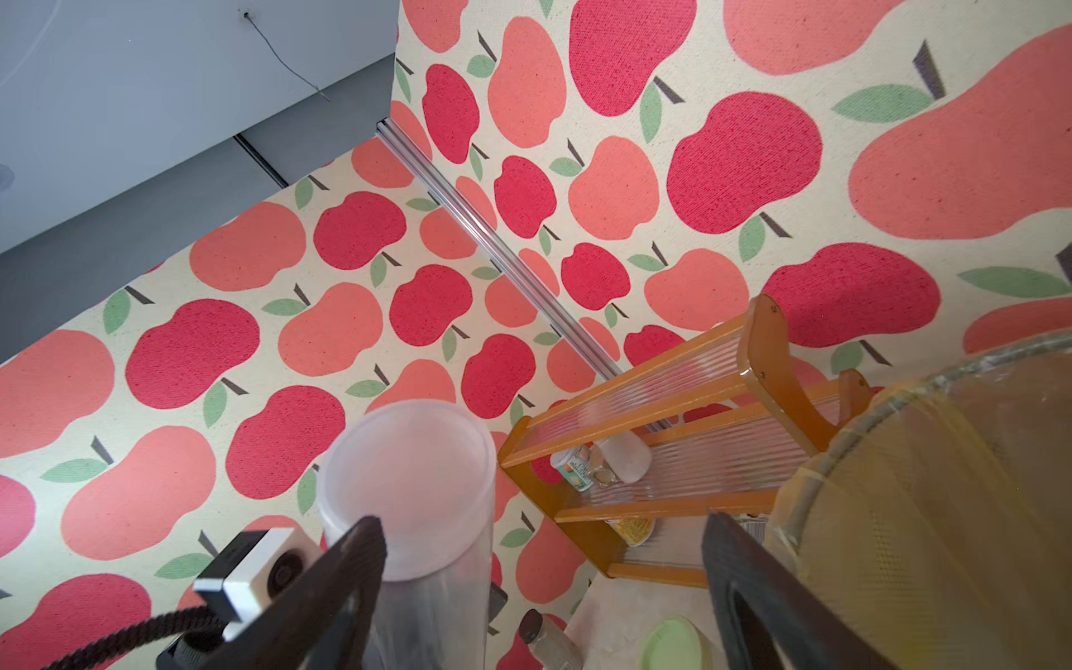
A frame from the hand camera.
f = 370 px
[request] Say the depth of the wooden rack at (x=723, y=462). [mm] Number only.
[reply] 473
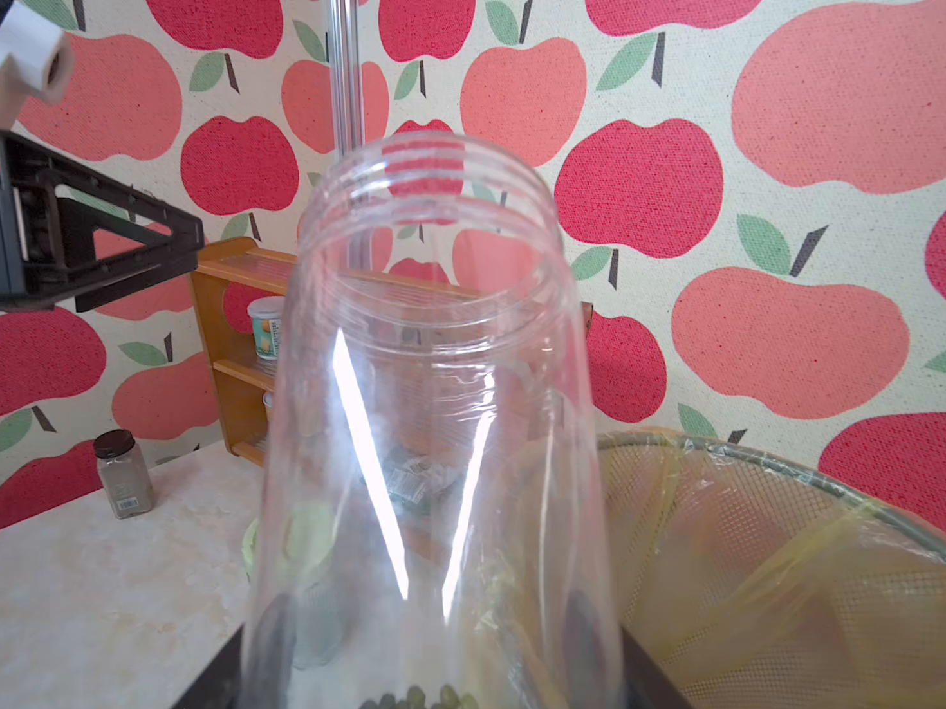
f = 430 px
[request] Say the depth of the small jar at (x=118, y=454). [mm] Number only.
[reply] 551
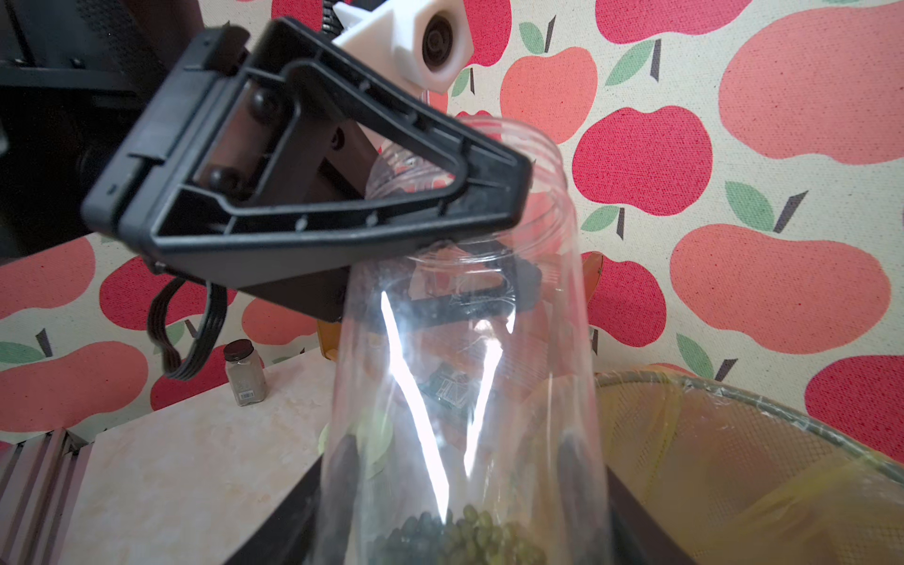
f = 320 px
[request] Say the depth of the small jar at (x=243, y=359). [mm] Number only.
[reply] 545
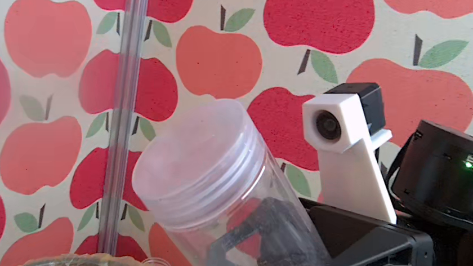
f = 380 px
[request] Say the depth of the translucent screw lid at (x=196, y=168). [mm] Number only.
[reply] 157
